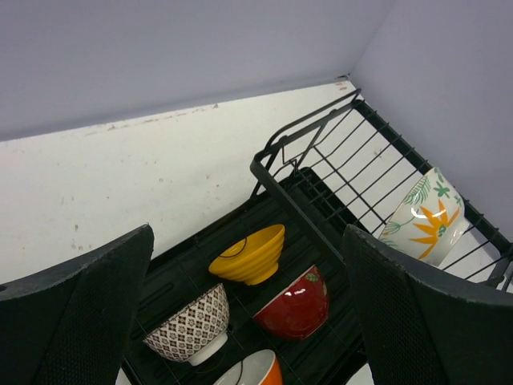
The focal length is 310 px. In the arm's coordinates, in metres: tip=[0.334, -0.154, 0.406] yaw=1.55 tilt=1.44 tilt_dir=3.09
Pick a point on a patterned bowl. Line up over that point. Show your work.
Patterned bowl: pixel (193, 334)
Where the gripper would land: (192, 339)
Offset right in the image ≈ 0.000 m
Offset up in the image ≈ 0.004 m
Image right, in the arm's axes = (cos(yaw), sin(yaw)) = (cos(1.55), sin(1.55)) = (0.021, 1.000)
Image up, in the arm's axes = (-sin(yaw), cos(yaw)) = (-1.000, 0.021)
Move = offset right × image right + offset up × image up = 0.000 × (0.021, 1.000) + 0.004 × (-1.000, 0.021) = (-0.004, 0.000) m
Target = tip + move = (0.334, -0.154) + (-0.004, 0.000) = (0.330, -0.154) m
Distance to move = √((-0.004)² + 0.000²) = 0.004 m
Lined up before the move (within 0.02 m)? 0.004 < 0.02, so yes
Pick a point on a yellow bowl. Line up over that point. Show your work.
Yellow bowl: pixel (248, 262)
Where the gripper would land: (192, 339)
Offset right in the image ≈ 0.060 m
Offset up in the image ≈ 0.094 m
Image right, in the arm's axes = (cos(yaw), sin(yaw)) = (cos(1.55), sin(1.55)) = (0.021, 1.000)
Image up, in the arm's axes = (-sin(yaw), cos(yaw)) = (-1.000, 0.021)
Move = offset right × image right + offset up × image up = 0.060 × (0.021, 1.000) + 0.094 × (-1.000, 0.021) = (-0.093, 0.062) m
Target = tip + move = (0.334, -0.154) + (-0.093, 0.062) = (0.241, -0.092) m
Distance to move = √((-0.093)² + 0.062²) = 0.112 m
Lined up before the move (within 0.02 m)? 0.112 ≥ 0.02, so no
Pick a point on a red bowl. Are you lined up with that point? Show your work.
Red bowl: pixel (296, 312)
Where the gripper would land: (192, 339)
Offset right in the image ≈ 0.126 m
Offset up in the image ≈ 0.037 m
Image right, in the arm's axes = (cos(yaw), sin(yaw)) = (cos(1.55), sin(1.55)) = (0.021, 1.000)
Image up, in the arm's axes = (-sin(yaw), cos(yaw)) = (-1.000, 0.021)
Move = offset right × image right + offset up × image up = 0.126 × (0.021, 1.000) + 0.037 × (-1.000, 0.021) = (-0.034, 0.127) m
Target = tip + move = (0.334, -0.154) + (-0.034, 0.127) = (0.300, -0.027) m
Distance to move = √((-0.034)² + 0.127²) = 0.131 m
Lined up (within 0.02 m)? 0.131 ≥ 0.02, so no
